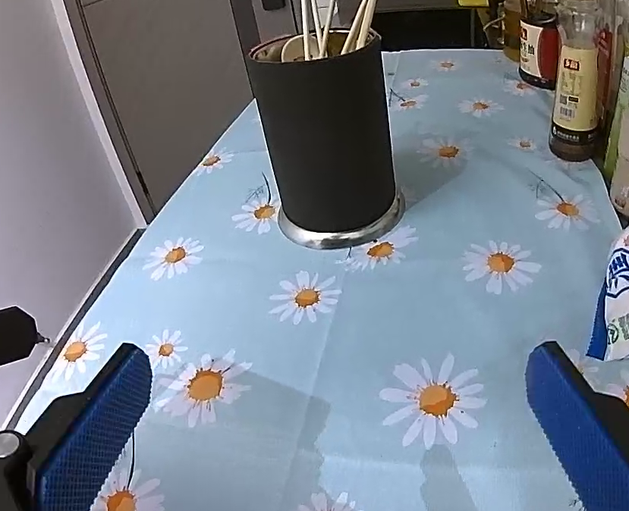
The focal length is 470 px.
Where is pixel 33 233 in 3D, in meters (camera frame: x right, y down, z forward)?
(-1.014, -0.060, 1.458)

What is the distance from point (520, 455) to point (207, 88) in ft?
5.040

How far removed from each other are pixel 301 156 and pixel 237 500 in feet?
0.834

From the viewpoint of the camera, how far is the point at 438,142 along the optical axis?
51.4cm

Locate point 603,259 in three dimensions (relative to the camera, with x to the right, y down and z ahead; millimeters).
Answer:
(233, 7, 326)

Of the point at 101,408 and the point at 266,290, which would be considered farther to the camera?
the point at 266,290

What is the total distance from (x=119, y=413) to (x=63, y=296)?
5.876 feet

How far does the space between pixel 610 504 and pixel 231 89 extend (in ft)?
5.218

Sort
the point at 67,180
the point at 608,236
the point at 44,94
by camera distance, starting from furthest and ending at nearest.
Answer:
1. the point at 67,180
2. the point at 44,94
3. the point at 608,236

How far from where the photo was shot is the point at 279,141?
364mm

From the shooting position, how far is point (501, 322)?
0.308 metres

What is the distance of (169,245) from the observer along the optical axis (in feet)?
1.480

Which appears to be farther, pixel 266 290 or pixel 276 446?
pixel 266 290

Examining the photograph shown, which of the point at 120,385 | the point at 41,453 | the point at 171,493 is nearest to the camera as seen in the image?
the point at 41,453

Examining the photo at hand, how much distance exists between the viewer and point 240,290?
384 mm

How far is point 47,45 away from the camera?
1.386 metres

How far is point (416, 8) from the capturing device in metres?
1.077

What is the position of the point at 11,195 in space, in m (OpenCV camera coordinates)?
(-1.044, -0.183, 1.350)

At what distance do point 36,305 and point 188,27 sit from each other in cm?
112.1

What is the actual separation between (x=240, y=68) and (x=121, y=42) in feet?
1.570

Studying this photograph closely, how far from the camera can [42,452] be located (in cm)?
6.7

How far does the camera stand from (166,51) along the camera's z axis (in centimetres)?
144.6

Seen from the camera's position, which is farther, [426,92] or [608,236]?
[426,92]
